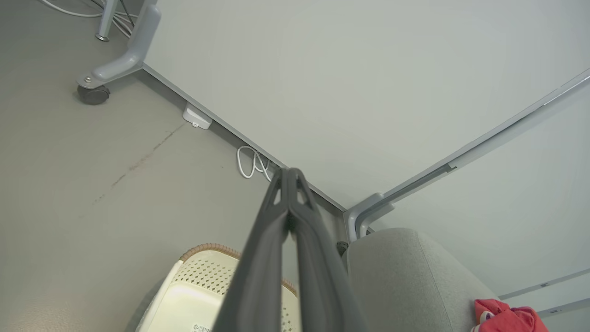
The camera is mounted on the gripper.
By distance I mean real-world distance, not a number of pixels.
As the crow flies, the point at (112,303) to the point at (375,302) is 0.550 m.
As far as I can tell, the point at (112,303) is 0.374 m from the camera.
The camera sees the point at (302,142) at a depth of 0.782 m.
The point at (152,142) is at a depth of 0.617 m.
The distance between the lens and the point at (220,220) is 0.619 m.
